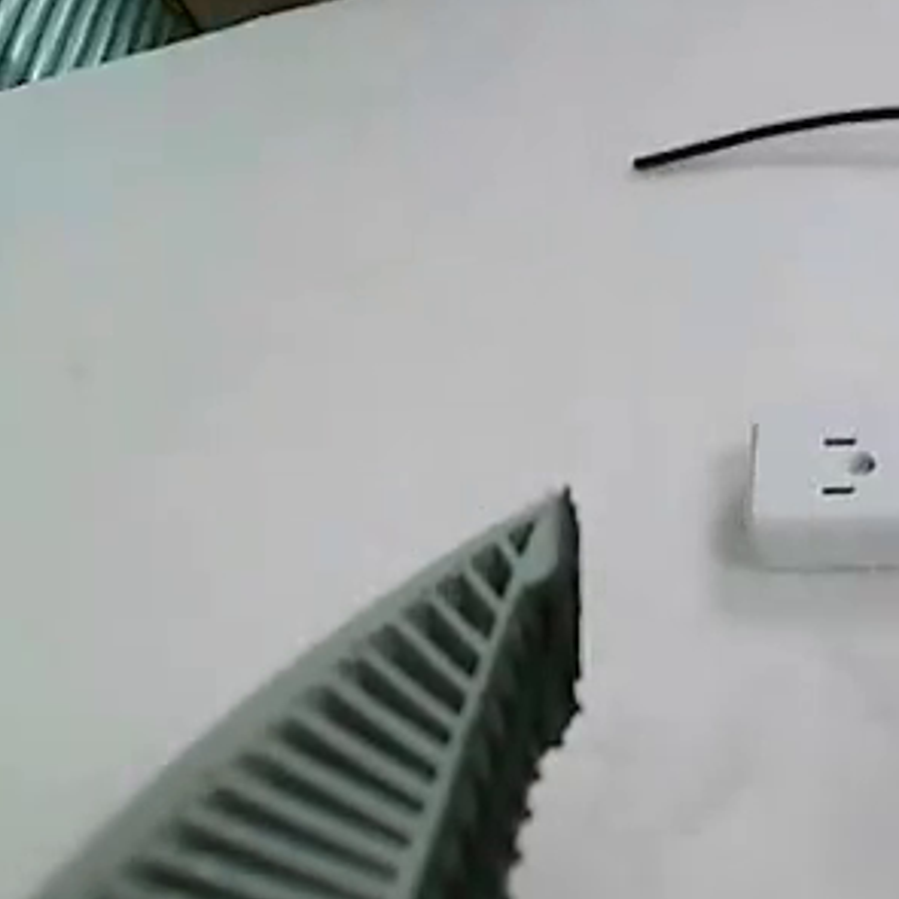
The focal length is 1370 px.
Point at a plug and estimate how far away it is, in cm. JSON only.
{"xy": [854, 489], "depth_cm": 28.2}
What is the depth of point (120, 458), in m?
0.374
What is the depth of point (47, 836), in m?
0.304
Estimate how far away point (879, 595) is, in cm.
28.8
